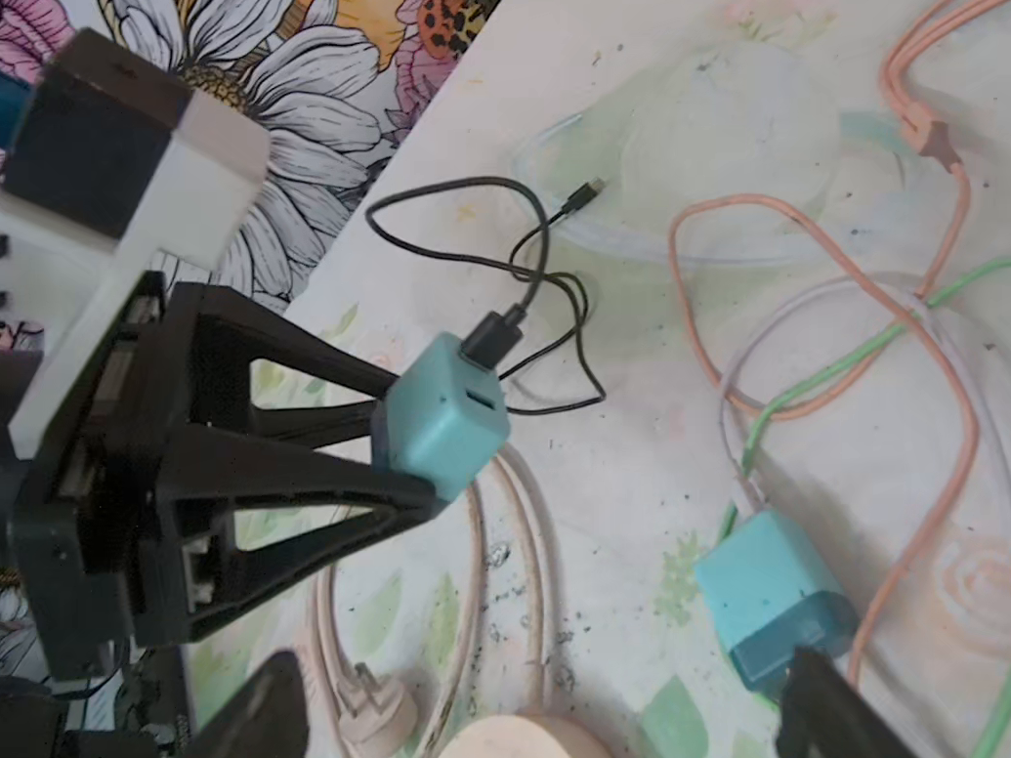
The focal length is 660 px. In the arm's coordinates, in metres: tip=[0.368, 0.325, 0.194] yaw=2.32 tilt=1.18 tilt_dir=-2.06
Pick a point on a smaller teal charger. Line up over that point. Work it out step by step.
Smaller teal charger: at (775, 604)
Spot straight below the gripper: (879, 739)
Gap right in the image ≈ -0.015 m
Gap up in the image ≈ 0.036 m
Image right, in the arm's axes = (cos(yaw), sin(yaw)) = (cos(2.32), sin(2.32)) = (-0.681, 0.732)
Image up, in the arm's axes = (-sin(yaw), cos(yaw)) = (-0.732, -0.681)
Move = gap right × image right + gap up × image up = -0.015 × (-0.681, 0.732) + 0.036 × (-0.732, -0.681) = (-0.016, -0.035) m
New position = tip + move = (0.368, 0.325) + (-0.016, -0.035) = (0.352, 0.290) m
Distance to move = √((-0.016)² + (-0.035)²) = 0.038 m
Lined up before moving (within 0.02 m)? 0.038 ≥ 0.02, so no
